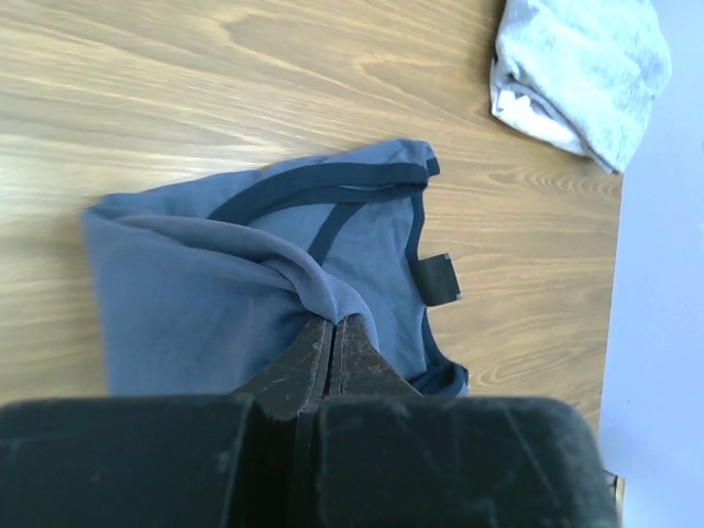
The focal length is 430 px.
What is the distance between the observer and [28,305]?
0.230 m

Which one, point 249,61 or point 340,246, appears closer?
point 249,61

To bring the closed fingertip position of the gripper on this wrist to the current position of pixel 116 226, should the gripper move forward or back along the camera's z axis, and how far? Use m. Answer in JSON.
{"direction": "forward", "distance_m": 0.072}

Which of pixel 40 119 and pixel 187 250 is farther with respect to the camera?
pixel 40 119

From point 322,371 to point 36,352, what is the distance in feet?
0.734

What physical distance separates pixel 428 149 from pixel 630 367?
489mm

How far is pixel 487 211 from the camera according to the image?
43.2 centimetres

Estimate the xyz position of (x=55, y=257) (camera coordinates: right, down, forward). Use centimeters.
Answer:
(-16.5, -0.7, 23.5)

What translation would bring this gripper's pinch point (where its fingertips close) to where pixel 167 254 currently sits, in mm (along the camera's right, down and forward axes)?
(-84, -24, 56)

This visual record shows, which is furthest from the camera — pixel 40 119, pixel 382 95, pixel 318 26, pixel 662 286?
pixel 662 286

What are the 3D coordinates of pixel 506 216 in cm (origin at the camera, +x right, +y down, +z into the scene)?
(15.8, -5.7, 44.9)

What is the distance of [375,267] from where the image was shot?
1.159ft

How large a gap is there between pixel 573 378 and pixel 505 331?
0.172m

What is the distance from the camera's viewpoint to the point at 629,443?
2.068 ft

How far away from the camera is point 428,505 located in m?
0.029

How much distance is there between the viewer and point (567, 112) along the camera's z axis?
407 mm

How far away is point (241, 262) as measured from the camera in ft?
0.603

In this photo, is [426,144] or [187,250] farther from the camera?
[426,144]

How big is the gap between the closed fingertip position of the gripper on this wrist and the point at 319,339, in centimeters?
4.0

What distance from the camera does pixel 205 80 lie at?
26.9 centimetres

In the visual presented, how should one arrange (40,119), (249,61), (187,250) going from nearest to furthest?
(187,250) < (40,119) < (249,61)

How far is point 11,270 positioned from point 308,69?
223 mm

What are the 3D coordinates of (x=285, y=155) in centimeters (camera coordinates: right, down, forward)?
(-4.9, -8.1, 30.5)

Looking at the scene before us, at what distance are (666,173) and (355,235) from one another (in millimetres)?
485

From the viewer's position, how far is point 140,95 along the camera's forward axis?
25.0 cm

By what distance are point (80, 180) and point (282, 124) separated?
0.131 meters

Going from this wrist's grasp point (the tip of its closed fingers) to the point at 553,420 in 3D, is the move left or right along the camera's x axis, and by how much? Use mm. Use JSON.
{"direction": "right", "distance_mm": 21}
